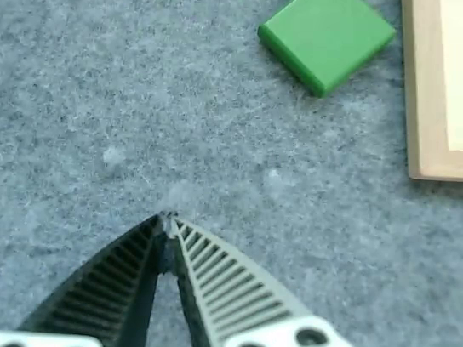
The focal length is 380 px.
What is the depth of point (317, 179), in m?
0.139
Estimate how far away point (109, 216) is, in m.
0.144
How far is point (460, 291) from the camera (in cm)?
12.8
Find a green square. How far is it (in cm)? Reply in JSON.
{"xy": [327, 32], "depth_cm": 13.9}
